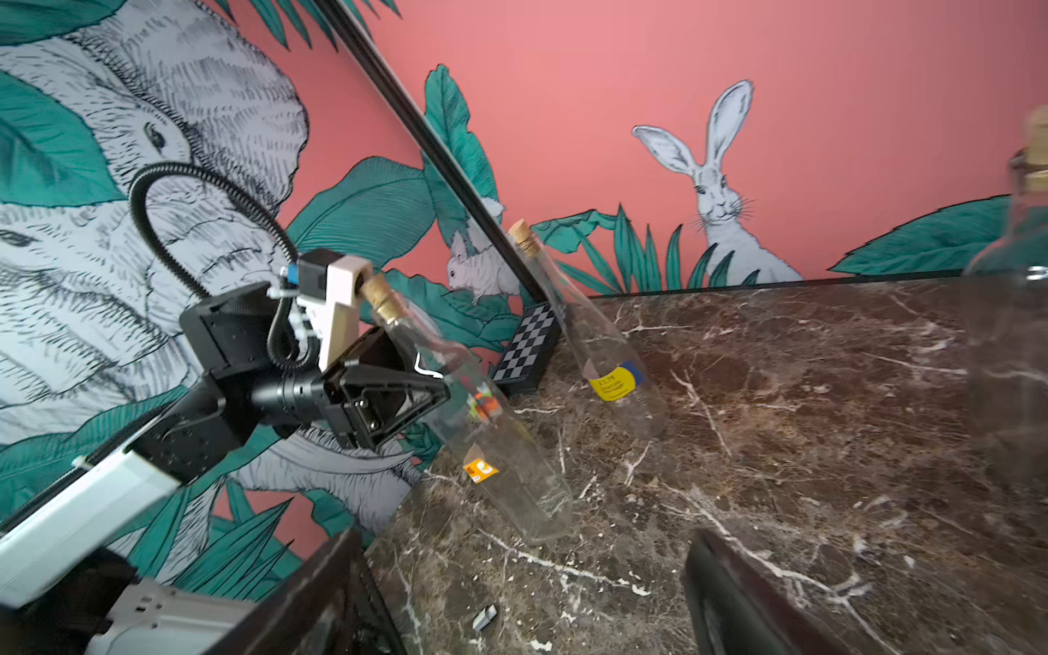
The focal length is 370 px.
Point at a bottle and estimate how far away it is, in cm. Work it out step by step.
Location: (606, 356)
Edge pixels: (567, 341), (605, 316)
Span in pixels = sqrt((605 - 567)^2 + (341 - 316)^2) = 45 px
True span: about 5.5 cm
Distance from the camera = focal length * true span / span in pixels = 370 * 5.5 / 45 = 45.2 cm
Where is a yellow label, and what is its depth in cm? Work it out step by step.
Location: (613, 387)
Edge pixels: (597, 393), (633, 376)
Span in pixels = sqrt((633 - 597)^2 + (393 - 376)^2) = 40 px
True span: about 5.1 cm
Distance from the camera = focal length * true span / span in pixels = 370 * 5.1 / 40 = 47.2 cm
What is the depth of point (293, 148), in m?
0.710
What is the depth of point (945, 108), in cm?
36.7
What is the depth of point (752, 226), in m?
0.565
